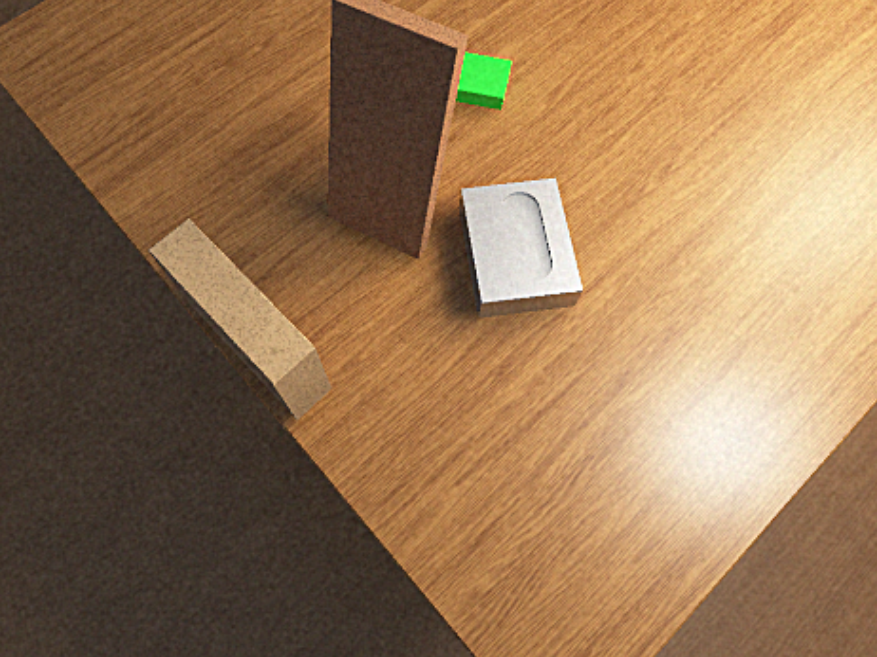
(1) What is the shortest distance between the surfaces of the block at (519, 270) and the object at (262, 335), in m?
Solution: 0.15
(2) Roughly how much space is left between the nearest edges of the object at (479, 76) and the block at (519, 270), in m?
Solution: 0.11
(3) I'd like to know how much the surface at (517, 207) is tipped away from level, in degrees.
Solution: 1
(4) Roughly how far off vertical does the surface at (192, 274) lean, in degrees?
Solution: 90
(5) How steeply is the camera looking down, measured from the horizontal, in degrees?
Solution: 70
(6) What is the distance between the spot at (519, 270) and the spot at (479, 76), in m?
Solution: 0.24
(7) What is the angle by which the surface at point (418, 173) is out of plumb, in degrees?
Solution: 14
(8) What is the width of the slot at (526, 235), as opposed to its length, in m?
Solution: 0.04
